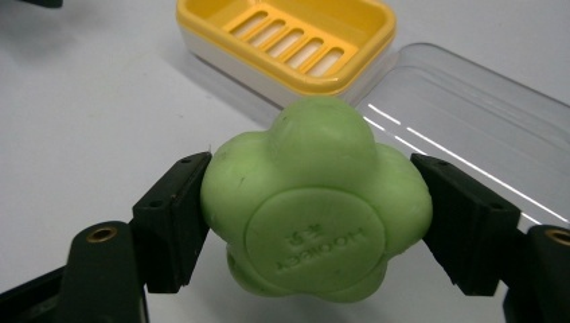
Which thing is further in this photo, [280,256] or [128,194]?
[128,194]

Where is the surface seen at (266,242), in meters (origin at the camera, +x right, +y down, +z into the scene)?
(-0.004, 0.020, 0.072)

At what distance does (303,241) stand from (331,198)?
0.014 metres

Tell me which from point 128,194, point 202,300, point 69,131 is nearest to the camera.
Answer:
point 202,300

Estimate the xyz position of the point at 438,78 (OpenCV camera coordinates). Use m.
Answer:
(0.108, -0.058, 0.203)

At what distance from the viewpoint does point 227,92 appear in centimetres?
19.8

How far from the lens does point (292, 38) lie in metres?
0.216

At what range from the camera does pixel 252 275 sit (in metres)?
0.078

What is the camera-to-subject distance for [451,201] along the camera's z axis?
0.248 feet

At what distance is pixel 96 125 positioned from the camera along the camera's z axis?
7.22 inches

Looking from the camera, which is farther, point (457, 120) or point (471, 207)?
point (457, 120)

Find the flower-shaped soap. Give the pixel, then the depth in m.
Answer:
[312, 202], 0.067 m

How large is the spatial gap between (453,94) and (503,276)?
0.158 m

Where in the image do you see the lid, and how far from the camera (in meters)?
(464, 127), 0.182 meters

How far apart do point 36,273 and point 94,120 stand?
93 mm

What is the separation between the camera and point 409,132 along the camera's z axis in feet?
0.592

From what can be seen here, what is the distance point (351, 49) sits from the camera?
205 millimetres

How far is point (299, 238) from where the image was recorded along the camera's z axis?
0.071 m

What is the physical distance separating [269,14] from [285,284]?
0.209 metres

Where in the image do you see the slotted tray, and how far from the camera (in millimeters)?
(289, 42), 214 millimeters
